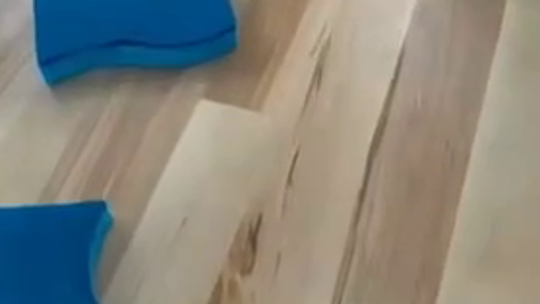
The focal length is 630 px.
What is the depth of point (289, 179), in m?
0.29
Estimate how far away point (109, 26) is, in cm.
32.9
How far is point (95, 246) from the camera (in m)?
0.27
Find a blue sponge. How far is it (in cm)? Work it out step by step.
Location: (120, 18)
Opposite edges: (35, 31), (229, 5)
Size in the image = √((229 - 35)² + (31 - 5)²) = 196 px
Actual size ≈ 10.5 cm
Distance from the camera = focal length · actual size / size in the image = 630 · 10.5 / 196 = 33.8 cm
